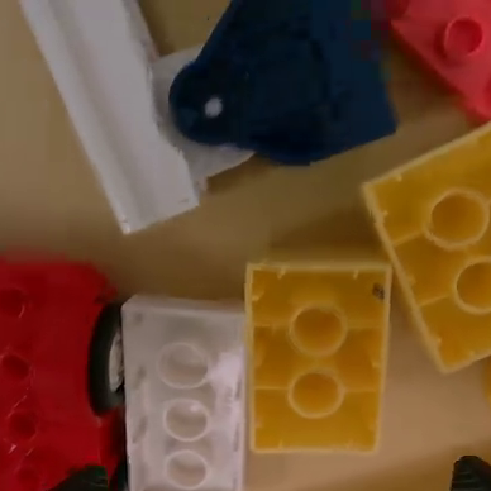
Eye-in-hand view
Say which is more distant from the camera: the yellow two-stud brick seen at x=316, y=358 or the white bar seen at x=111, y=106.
yellow two-stud brick
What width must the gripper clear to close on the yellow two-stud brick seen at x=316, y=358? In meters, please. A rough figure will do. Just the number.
0.03
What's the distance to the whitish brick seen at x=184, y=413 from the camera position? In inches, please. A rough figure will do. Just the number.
5
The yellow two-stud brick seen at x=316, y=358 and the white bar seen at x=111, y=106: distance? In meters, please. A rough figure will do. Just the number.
0.07
